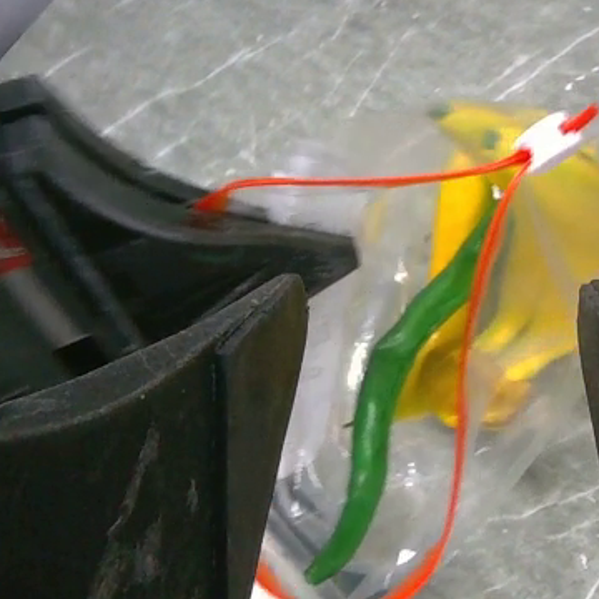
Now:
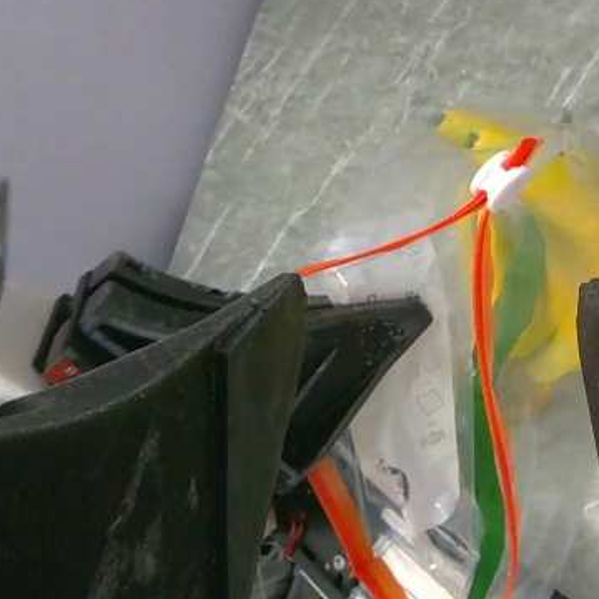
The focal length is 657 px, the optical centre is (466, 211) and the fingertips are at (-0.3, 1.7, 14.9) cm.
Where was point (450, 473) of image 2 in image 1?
[319, 414]
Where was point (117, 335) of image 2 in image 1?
[52, 191]
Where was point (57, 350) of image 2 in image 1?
out of view
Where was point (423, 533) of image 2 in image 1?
[284, 479]
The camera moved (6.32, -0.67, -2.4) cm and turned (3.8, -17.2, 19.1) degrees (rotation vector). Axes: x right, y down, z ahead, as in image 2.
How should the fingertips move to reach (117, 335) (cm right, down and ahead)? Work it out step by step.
In image 1: (52, 191)
Lens distortion: small
Without the rotation = (52, 191) rotated by (-3.8, 17.2, -19.1) degrees = (306, 324)
Shift in x = 306 − 117 = 189 px
Pixels from centre = 306 − 466 = -160 px
Depth = (focal length × move right − pixels from centre × move ahead) / shift = (657 × 6.32 − (-160) × (-2.4)) / 189 = (4152.24 − 384) / 189 = 3768.24 / 189 = 19.9 cm
Right of the camera = (x − centre x) × depth / focal length = (117 − 466) × 19.9 / 657 = -10.6 cm
Down from the camera = (y − centre y) × depth / focal length = (335 − 211) × 19.9 / 657 = 3.8 cm
Offset = (right, down, depth) − fingertips = (-10.6, 3.8, 19.9) − (-0.3, 1.7, 14.9) = (-10.3, 2.1, 5.0) cm
Between the fingers? no
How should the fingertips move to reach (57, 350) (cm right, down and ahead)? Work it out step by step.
In image 1: out of view, so can't triangulate
Depth by eye ≈ 19.2 cm
Right of the camera ≈ -12.1 cm
Down from the camera ≈ 4.1 cm
Offset = (right, down, depth) − fingertips = (-12.1, 4.1, 19.2) − (-0.3, 1.7, 14.9) = (-11.8, 2.4, 4.3) cm
Between the fingers? no
